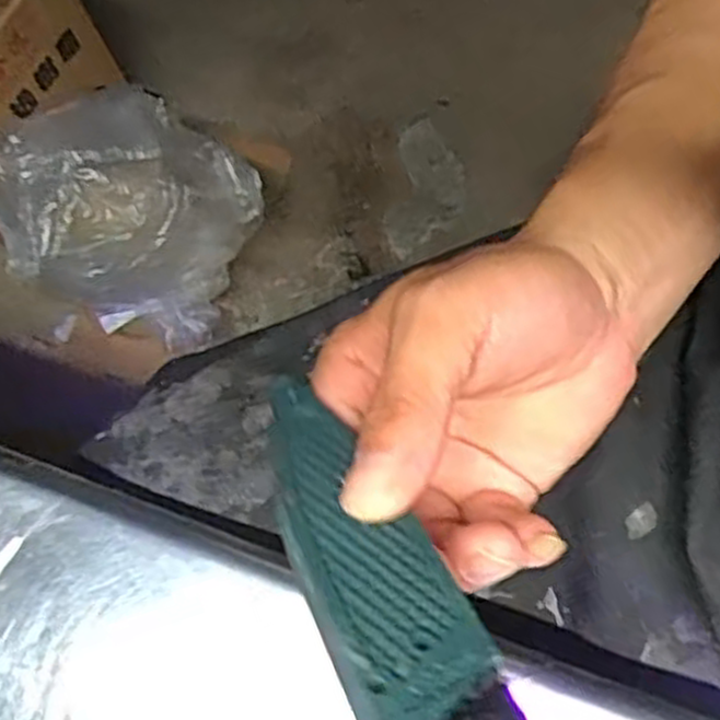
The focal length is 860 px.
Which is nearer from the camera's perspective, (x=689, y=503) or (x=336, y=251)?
(x=689, y=503)

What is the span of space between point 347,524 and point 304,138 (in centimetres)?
116.7

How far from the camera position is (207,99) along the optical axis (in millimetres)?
1266

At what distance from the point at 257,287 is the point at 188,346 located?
0.543ft

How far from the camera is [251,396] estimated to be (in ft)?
1.263

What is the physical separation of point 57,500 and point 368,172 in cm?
99.0

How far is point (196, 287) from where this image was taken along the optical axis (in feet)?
3.496

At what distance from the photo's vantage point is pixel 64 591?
1.084 feet

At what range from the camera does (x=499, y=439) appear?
0.893 ft

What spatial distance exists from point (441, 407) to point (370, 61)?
1.329 m

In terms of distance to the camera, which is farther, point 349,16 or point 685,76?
point 349,16

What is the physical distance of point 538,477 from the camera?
27.8cm

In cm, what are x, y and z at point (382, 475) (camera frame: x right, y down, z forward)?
(0.6, 2.9, 21.9)

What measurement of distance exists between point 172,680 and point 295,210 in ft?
3.232

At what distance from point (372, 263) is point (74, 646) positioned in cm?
90.8

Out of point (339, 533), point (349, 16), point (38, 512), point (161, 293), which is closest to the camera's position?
point (339, 533)

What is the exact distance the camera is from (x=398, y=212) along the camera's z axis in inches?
46.24

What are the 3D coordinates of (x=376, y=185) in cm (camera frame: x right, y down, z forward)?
(2.5, -26.1, 128.2)

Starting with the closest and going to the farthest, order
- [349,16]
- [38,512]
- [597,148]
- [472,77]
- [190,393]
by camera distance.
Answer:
[597,148] < [38,512] < [190,393] < [472,77] < [349,16]

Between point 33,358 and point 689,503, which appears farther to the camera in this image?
point 33,358

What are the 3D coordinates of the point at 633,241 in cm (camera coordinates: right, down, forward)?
(8.9, -3.9, 27.8)

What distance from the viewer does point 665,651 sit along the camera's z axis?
1.187 feet

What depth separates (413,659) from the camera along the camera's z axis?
0.191 m
